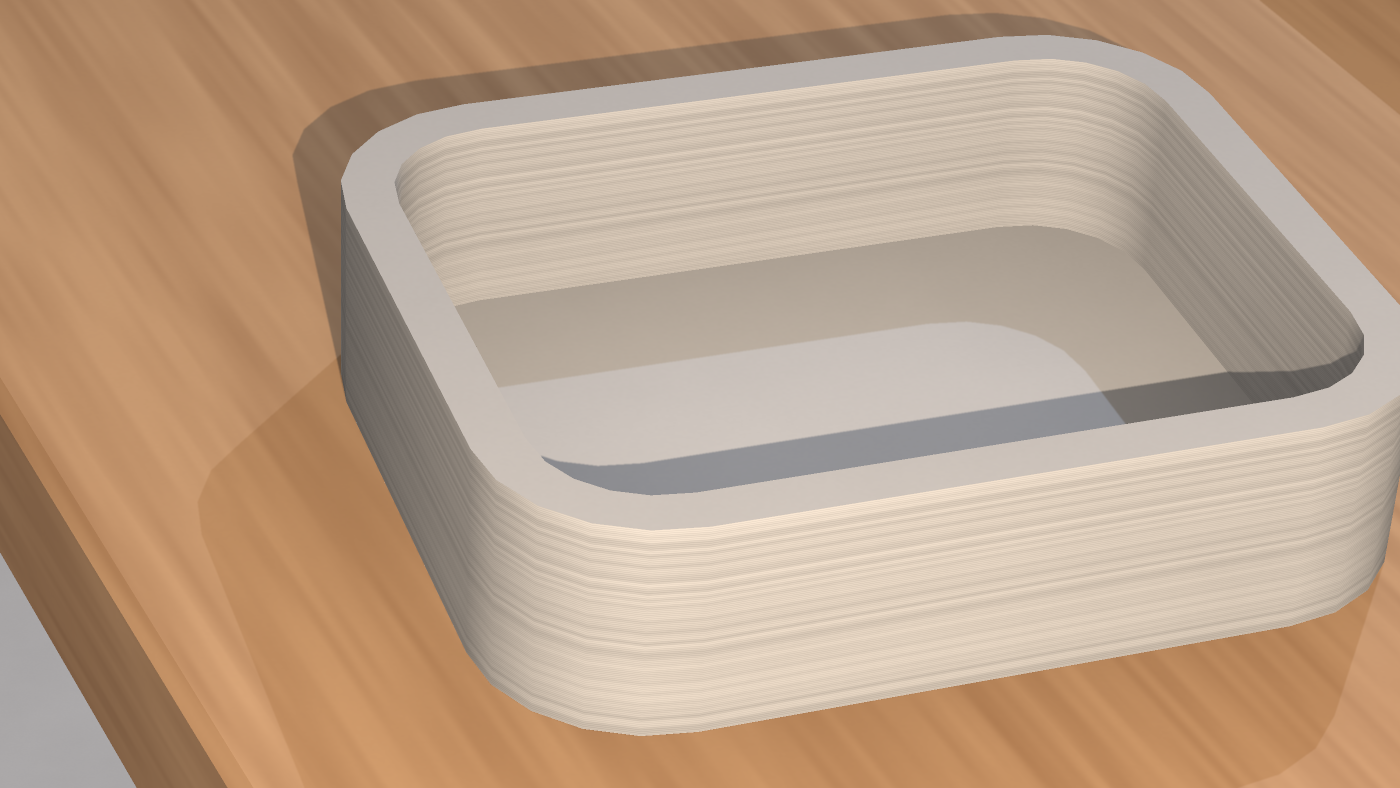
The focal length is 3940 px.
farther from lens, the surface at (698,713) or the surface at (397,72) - the surface at (397,72)
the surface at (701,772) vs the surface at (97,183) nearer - the surface at (701,772)
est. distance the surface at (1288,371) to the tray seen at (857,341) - 6.1 cm
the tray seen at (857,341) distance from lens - 55.3 cm
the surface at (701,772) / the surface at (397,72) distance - 17.6 cm
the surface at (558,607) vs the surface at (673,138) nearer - the surface at (558,607)
